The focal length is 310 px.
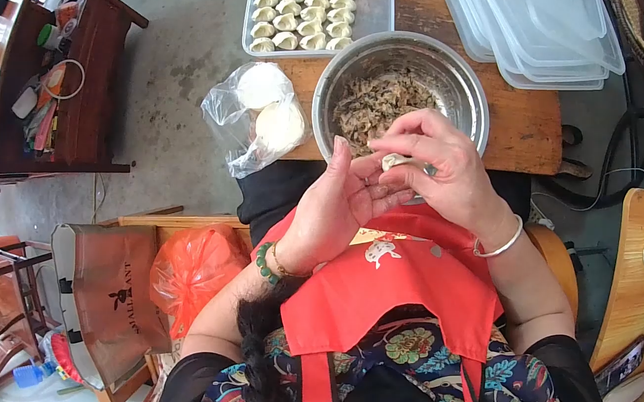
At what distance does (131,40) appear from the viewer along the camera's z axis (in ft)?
3.492

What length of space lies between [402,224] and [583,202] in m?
1.065

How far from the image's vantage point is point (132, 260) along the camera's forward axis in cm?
60.0

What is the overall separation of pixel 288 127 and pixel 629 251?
1.870 ft

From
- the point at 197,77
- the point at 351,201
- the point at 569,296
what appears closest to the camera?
the point at 351,201

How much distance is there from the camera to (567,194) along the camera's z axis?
0.911 m

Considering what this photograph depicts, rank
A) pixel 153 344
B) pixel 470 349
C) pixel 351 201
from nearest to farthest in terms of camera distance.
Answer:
pixel 470 349 < pixel 351 201 < pixel 153 344

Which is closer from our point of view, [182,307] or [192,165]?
[182,307]

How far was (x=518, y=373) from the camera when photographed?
0.184 meters

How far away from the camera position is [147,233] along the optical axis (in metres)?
0.650

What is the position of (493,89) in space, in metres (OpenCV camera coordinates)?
(0.299, -0.201, 0.452)

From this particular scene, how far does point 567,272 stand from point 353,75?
0.538 m

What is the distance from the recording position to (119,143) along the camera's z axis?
1.120m

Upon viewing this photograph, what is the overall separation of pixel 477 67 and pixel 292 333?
505mm

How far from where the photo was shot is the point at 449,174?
24.6 cm

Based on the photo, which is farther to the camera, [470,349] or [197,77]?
[197,77]

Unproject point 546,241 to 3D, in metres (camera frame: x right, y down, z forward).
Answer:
(0.444, 0.077, 0.483)

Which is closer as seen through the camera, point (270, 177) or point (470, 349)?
point (470, 349)

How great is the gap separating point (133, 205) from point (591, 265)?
2124 millimetres

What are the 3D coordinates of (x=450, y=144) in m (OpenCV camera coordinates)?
(0.110, -0.050, 0.245)

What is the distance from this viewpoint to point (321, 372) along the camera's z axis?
0.680ft

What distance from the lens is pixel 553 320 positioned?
273 mm

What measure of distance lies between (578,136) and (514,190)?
34.43 inches
